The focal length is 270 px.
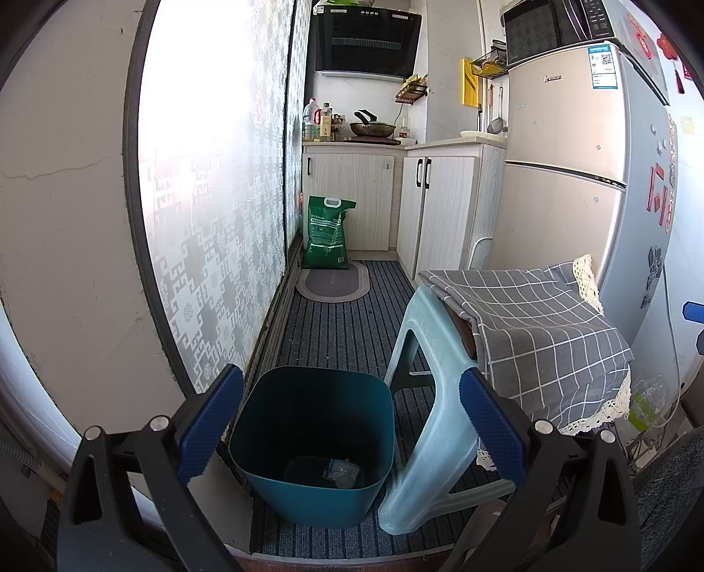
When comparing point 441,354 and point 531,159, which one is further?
point 531,159

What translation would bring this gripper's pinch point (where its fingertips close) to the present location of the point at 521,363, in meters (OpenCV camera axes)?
(0.179, 0.040, 0.104)

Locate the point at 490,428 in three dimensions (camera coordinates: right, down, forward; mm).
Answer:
(49, 48, 77)

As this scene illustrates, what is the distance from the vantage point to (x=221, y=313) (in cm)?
47.2

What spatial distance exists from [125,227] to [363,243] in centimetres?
153.3

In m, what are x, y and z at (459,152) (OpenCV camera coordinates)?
(0.362, -0.459, 0.759)

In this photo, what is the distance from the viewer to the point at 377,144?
54.22 inches

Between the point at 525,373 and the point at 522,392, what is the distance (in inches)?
0.80

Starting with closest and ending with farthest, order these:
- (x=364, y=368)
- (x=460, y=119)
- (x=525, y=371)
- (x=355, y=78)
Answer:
(x=525, y=371) → (x=364, y=368) → (x=460, y=119) → (x=355, y=78)

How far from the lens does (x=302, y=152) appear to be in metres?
1.381

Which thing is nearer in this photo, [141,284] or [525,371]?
[141,284]

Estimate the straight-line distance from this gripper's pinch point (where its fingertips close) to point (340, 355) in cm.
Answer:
79.8

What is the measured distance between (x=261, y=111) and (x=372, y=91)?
1.416m

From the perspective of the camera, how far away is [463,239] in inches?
30.12

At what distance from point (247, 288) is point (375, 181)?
111.6 centimetres

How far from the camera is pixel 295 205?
162.0 centimetres

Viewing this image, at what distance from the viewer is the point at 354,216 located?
5.139 feet

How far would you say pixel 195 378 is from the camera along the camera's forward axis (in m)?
0.353

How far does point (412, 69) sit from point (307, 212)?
4.421 feet

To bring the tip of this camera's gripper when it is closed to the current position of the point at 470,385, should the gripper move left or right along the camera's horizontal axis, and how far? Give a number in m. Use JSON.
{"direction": "right", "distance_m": 0.047}

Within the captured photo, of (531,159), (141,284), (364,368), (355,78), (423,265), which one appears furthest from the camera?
(355,78)

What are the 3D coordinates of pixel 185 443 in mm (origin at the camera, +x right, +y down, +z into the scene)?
(-49, 45, 60)

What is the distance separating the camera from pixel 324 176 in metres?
1.443

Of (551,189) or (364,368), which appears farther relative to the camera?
(364,368)

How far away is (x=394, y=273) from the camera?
1550 mm

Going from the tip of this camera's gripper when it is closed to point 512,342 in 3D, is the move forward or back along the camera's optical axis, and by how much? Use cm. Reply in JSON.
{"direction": "forward", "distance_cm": 11.3}

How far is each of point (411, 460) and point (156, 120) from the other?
0.576m
